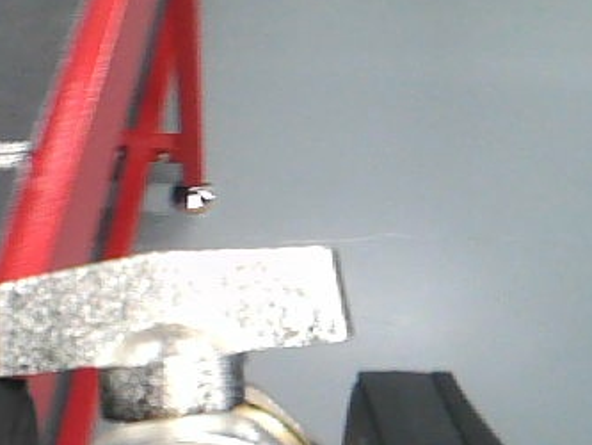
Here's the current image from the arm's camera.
Looking at this photo, is pixel column 134, row 319 farther from the camera than pixel column 15, row 168? No
Please report the distance between the lens and pixel column 160, row 232. (in feet) Answer in a sentence. Pixel column 160, row 232 lies at roughly 5.0 feet from the camera.
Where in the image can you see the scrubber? I'd need a view that shows the scrubber, and this one doesn't.
Estimate how far from the lens the silvery valve at column 171, row 308 is. (in feet) Answer in a sentence. The estimated depth of the silvery valve at column 171, row 308 from the camera is 0.4 feet.
